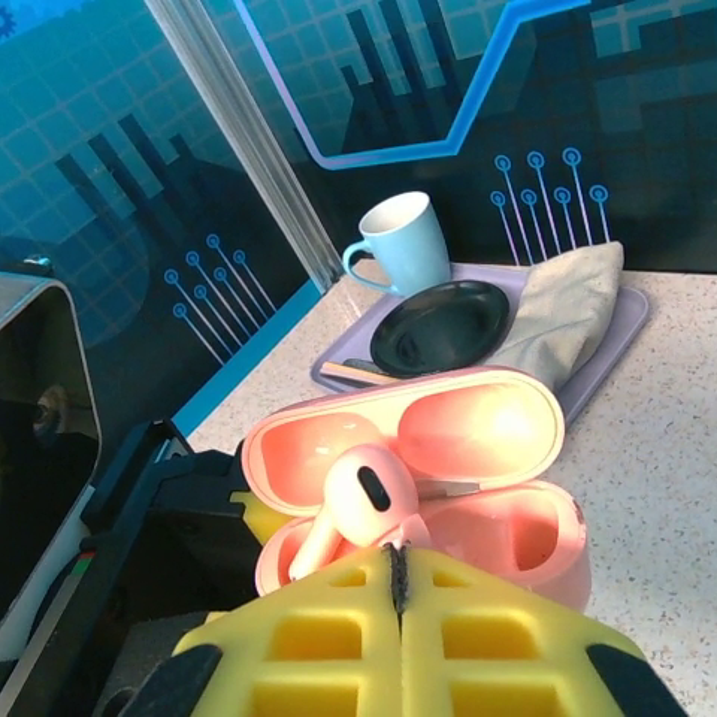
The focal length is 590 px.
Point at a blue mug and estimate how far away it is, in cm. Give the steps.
Location: (402, 238)
Edge pixels: (377, 206), (409, 294)
Apparent size = sqrt((409 - 377)^2 + (294 - 206)^2) = 94 px
Actual size: about 10.7 cm
Depth = focal length * actual size / apparent size = 590 * 10.7 / 94 = 67.2 cm
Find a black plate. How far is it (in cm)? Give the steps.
Location: (442, 329)
Edge pixels: (371, 341), (508, 314)
Apparent size = sqrt((508 - 371)^2 + (341 - 314)^2) = 140 px
Actual size: about 14.5 cm
Depth = focal length * actual size / apparent size = 590 * 14.5 / 140 = 61.1 cm
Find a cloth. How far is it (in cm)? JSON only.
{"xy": [568, 298], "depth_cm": 52.7}
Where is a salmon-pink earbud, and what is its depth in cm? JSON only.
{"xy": [369, 507], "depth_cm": 9.5}
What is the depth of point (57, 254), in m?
0.624
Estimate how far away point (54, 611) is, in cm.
10.6
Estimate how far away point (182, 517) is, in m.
0.126
